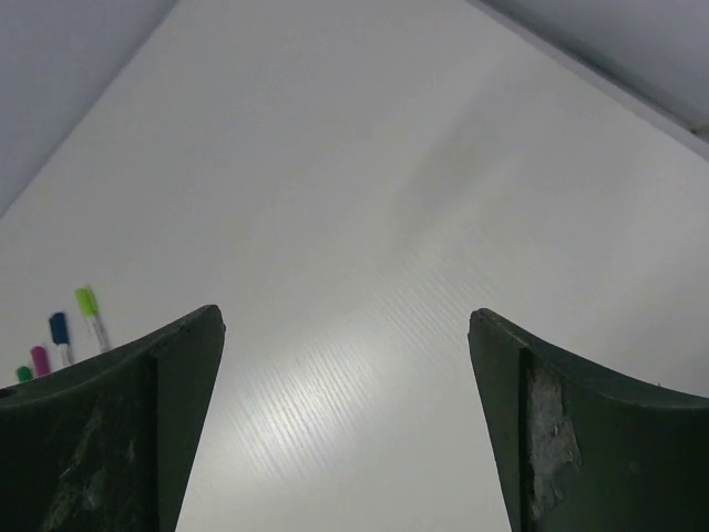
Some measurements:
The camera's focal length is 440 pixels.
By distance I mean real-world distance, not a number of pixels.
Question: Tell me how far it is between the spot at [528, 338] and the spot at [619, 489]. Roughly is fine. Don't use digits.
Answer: five centimetres

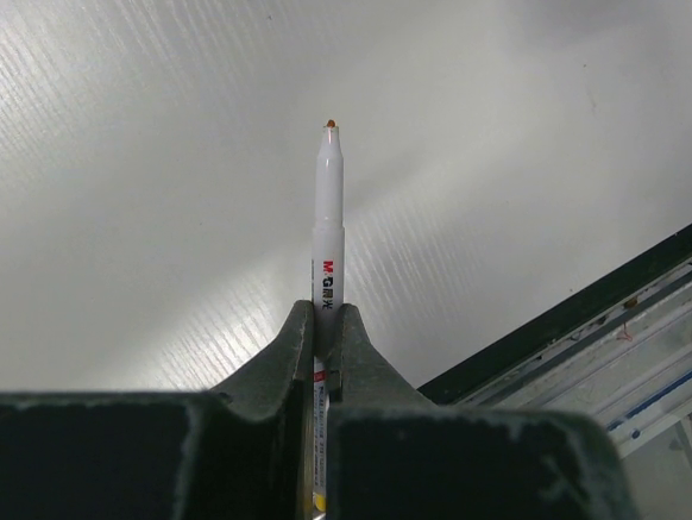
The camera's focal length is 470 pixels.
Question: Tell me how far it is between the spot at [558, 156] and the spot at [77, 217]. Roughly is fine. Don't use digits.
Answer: twenty-three centimetres

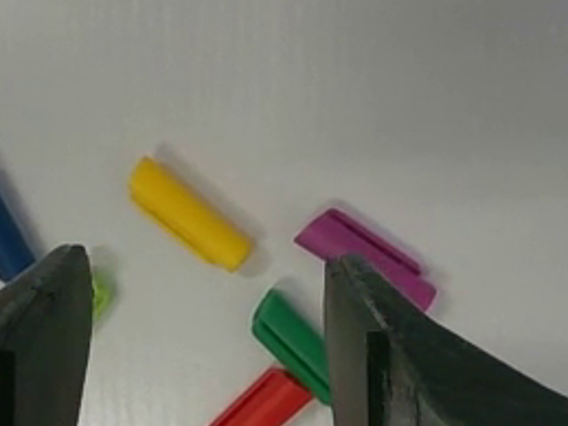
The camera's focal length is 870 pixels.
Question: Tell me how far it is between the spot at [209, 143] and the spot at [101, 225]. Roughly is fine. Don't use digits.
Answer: four centimetres

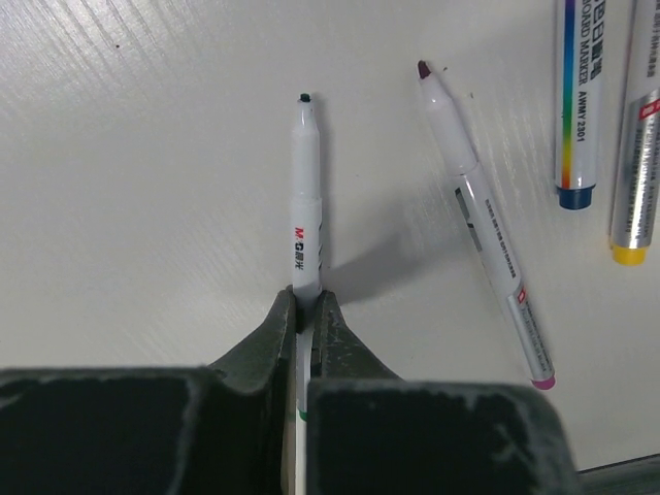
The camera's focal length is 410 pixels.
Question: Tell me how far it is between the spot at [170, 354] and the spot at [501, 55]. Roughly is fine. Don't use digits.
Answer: sixteen centimetres

